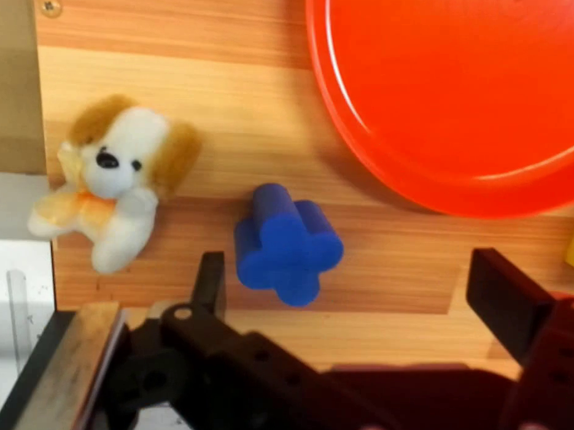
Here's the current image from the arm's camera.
From this vantage point, how far off is the small plush dog at pixel (120, 173)? Answer: 16.4 cm
From this vantage point, how far off is the block at pixel (290, 249)? Answer: 17.0 cm
From this vantage point, how far off is pixel (267, 168)? Answer: 20.4 cm
From this vantage point, how far off is pixel (83, 393)? Answer: 8.4 cm
From this vantage point, how far off is pixel (502, 161)? Answer: 21.0 cm
From this vantage point, how far off is pixel (163, 113)? Answer: 18.9 cm
Say which is more distant from the camera: pixel (476, 290) or pixel (358, 245). Answer: Pixel (358, 245)
